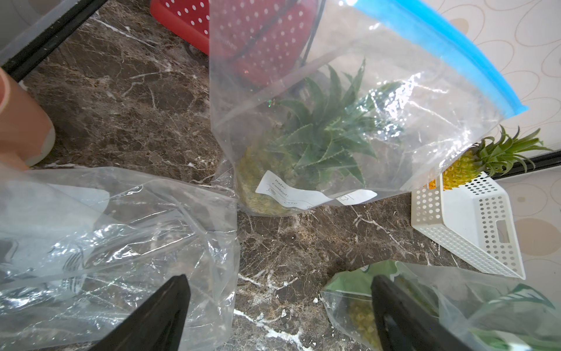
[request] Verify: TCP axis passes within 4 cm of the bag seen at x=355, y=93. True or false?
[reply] False.
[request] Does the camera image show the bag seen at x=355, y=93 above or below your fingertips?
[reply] Above.
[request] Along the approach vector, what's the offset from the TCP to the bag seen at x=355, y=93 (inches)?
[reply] 2.3
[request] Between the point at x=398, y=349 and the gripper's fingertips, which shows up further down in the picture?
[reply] The point at x=398, y=349.
